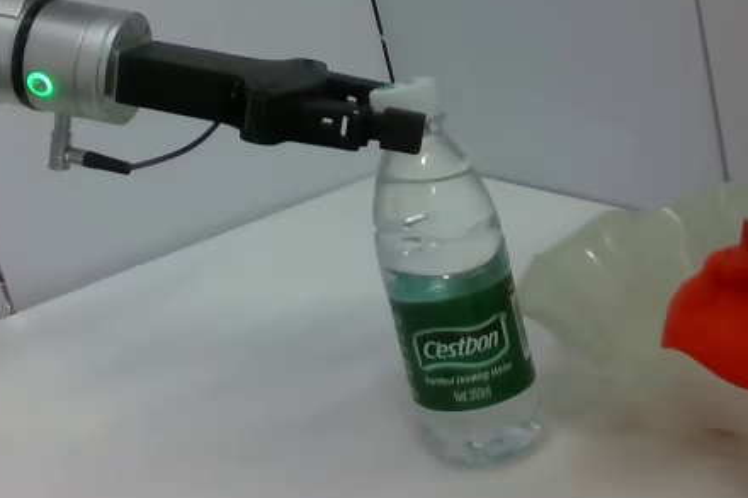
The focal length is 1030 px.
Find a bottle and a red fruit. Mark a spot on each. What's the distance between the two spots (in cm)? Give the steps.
Bottle: pixel (441, 247), depth ≈ 44.2 cm
Red fruit: pixel (728, 315), depth ≈ 45.5 cm
Gap across the image ≈ 13.1 cm
Depth gap = 45.5 − 44.2 = 1.3 cm
Straight-line distance = √(gap across the image² + depth gap²) = √(13.1² + 1.3²) = 13.2 cm
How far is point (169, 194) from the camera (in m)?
0.930
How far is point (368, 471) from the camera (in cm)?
50.1
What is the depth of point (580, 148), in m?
0.778
